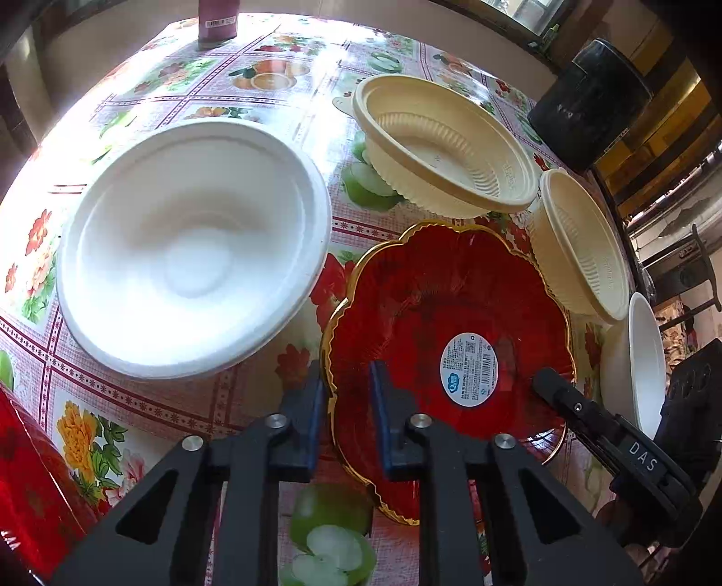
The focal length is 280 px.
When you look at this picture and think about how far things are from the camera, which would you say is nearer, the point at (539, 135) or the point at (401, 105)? the point at (401, 105)
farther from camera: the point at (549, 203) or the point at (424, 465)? the point at (549, 203)
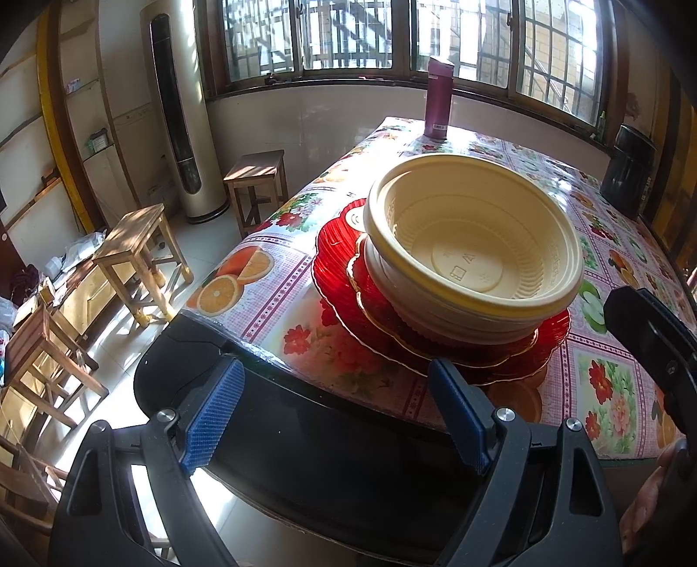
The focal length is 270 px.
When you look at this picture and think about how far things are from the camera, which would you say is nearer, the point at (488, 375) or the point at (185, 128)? the point at (488, 375)
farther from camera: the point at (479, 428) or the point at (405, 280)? the point at (405, 280)
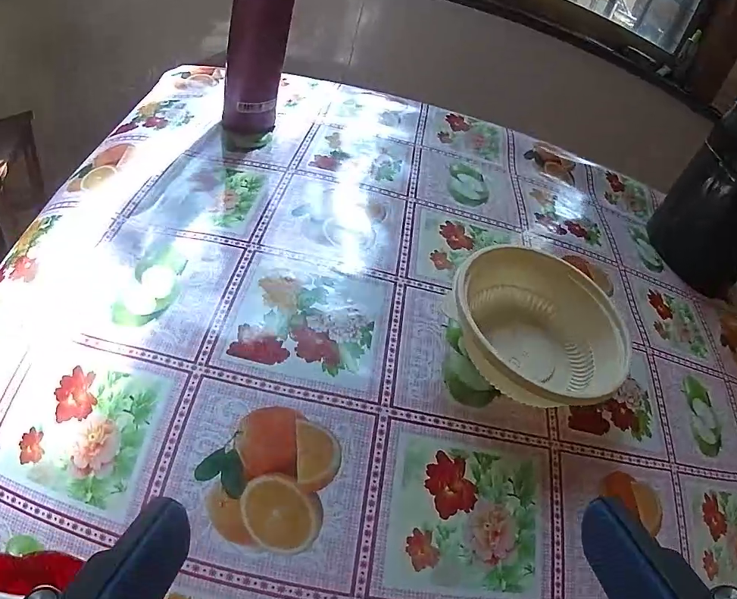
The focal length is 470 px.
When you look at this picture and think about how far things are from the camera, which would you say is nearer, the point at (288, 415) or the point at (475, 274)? the point at (288, 415)
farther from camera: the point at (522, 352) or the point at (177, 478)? the point at (522, 352)
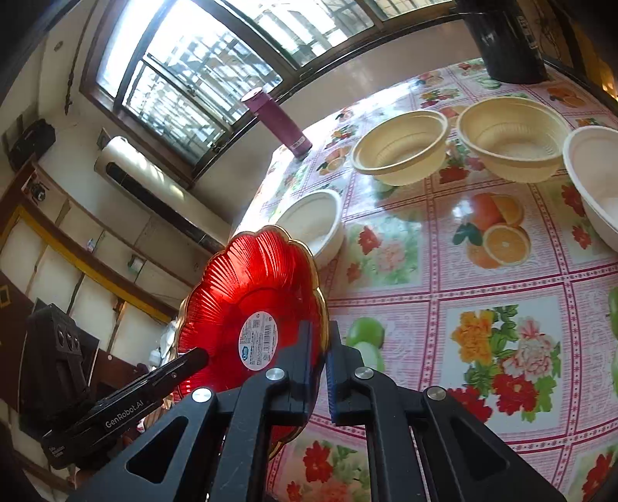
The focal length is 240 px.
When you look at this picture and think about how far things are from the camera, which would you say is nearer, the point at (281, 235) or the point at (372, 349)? the point at (281, 235)
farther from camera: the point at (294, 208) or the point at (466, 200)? the point at (294, 208)
